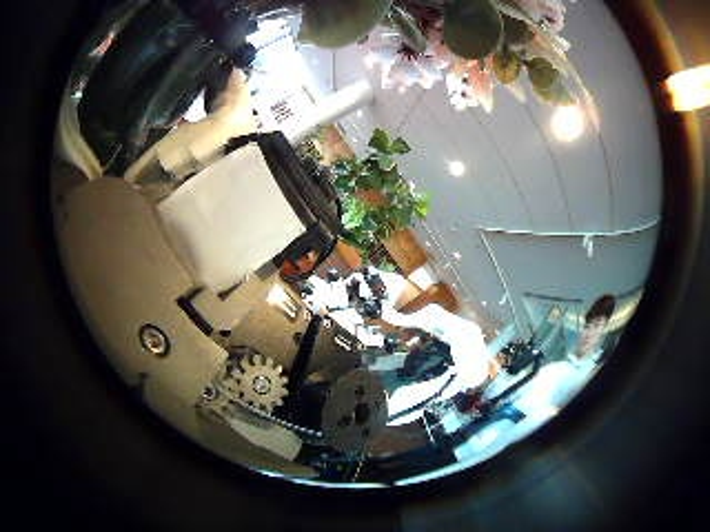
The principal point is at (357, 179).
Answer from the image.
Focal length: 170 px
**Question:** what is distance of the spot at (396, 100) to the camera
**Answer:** I'd say 2.73 m.

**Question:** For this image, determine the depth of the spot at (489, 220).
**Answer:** Depth: 2.26 m.

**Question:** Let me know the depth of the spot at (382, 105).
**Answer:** Roughly 3.16 m from the viewpoint.

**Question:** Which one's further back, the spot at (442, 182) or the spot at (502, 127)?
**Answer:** The spot at (442, 182) is farther.

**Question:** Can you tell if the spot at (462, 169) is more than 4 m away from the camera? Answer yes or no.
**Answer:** No.

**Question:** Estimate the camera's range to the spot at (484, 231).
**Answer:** About 2.48 m.

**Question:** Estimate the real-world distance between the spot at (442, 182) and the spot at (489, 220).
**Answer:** Close to 1.08 m.

